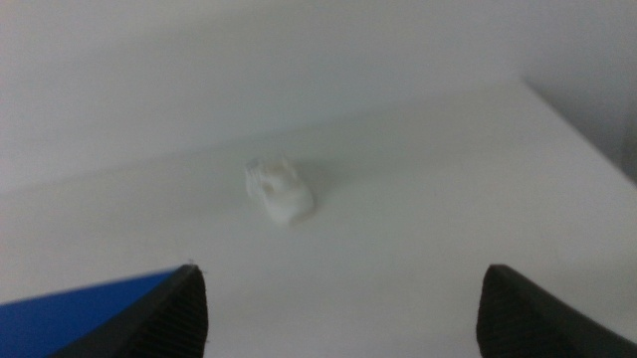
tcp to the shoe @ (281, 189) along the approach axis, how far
32.5 cm
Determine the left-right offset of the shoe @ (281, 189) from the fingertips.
left 4.4 cm
